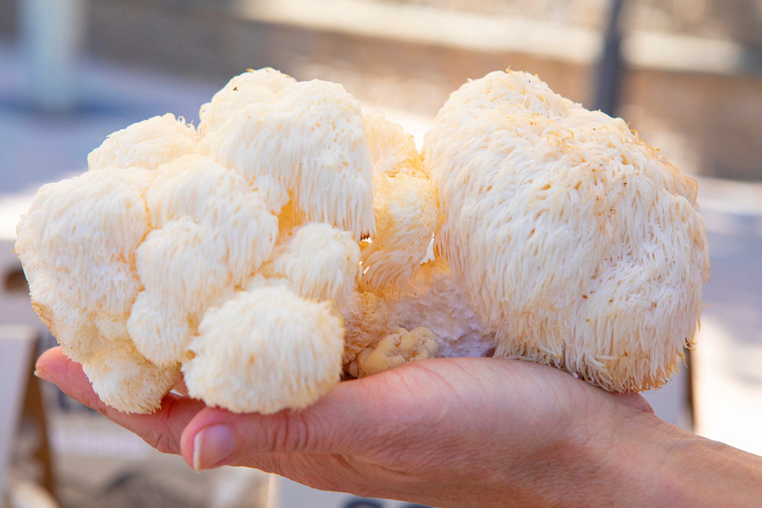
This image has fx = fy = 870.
Q: Depth to the lion's mane mushroom @ (568, 231), please. Answer in mm.
A: That's 242 mm.
Q: How far into the scene is the white mushroom cluster @ (351, 244), counting from the camera? Answer in mm.
A: Its depth is about 231 mm.
Q: How far does the camera sit from point (257, 436)? Answer in mm.
A: Roughly 227 mm from the viewpoint.
Q: Checking: how far is the white mushroom cluster @ (351, 244) from the lion's mane mushroom @ (568, 231)? Answer in mm.
A: About 61 mm, straight-line.
Q: Tell me how far into the scene point (330, 147) sits, measured from the camera. Answer in mm.
A: Roughly 235 mm from the viewpoint.
Q: What is the depth value of point (641, 290)? Answer in mm.
A: The camera is 245 mm from point (641, 290).
